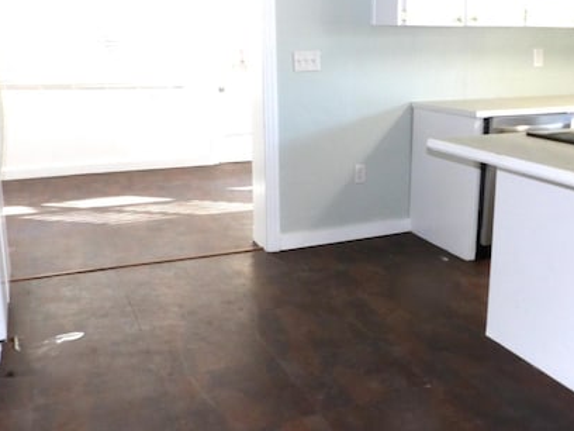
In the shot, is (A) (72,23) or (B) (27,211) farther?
(A) (72,23)

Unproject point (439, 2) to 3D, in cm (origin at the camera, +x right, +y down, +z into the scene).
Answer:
(88, -123, 352)

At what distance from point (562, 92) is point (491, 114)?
130cm

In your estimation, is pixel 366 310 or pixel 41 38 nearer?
pixel 366 310

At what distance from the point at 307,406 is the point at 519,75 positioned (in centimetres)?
294

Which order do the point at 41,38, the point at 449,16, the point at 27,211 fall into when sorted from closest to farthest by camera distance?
the point at 449,16 < the point at 27,211 < the point at 41,38

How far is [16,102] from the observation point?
19.5 ft

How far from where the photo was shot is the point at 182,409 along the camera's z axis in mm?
2258

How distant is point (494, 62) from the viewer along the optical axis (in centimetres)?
409

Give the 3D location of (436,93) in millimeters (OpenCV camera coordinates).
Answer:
(970, -787, 3987)

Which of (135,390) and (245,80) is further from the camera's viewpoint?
(245,80)

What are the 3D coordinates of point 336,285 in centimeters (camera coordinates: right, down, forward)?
(27, 36, 332)

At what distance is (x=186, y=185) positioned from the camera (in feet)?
18.9

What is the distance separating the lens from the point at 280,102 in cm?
364

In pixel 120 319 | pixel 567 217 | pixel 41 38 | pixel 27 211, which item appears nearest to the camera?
pixel 567 217

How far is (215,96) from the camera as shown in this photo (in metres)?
6.62

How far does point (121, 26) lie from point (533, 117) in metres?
4.25

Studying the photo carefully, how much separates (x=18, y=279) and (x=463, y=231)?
247 centimetres

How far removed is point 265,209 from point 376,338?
4.34 ft

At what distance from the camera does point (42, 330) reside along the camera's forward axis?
9.52ft

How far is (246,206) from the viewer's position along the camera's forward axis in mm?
4992

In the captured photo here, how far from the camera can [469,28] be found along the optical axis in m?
3.98

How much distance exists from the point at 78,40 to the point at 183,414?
4.80 meters
